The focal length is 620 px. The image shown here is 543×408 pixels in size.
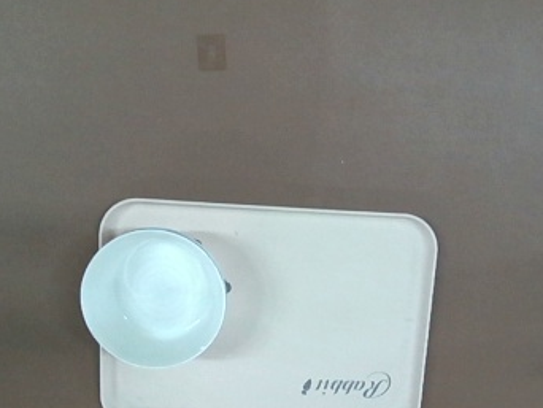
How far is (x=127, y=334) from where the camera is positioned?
53.9 cm

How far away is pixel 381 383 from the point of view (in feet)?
1.91

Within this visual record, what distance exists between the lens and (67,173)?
0.56 meters

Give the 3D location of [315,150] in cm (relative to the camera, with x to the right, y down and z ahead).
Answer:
(4.0, -4.7, 56.3)

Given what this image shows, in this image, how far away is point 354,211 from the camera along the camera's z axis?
0.57 meters

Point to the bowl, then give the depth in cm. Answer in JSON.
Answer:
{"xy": [154, 297], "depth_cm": 55.5}

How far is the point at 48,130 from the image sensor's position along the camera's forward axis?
0.56 m

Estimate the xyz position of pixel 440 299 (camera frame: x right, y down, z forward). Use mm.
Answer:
(163, 92, 578)

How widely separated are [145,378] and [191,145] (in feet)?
0.73

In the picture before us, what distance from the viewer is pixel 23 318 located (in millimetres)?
573

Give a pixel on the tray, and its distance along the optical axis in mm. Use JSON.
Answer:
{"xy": [334, 299], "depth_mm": 573}

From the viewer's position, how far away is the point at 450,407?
1.928ft

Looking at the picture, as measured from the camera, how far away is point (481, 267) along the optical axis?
0.57 metres

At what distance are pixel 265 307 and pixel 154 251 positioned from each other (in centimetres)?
11.5

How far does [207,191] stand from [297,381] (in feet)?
0.66

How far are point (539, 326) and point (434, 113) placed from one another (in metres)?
0.23

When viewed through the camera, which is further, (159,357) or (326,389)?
(326,389)
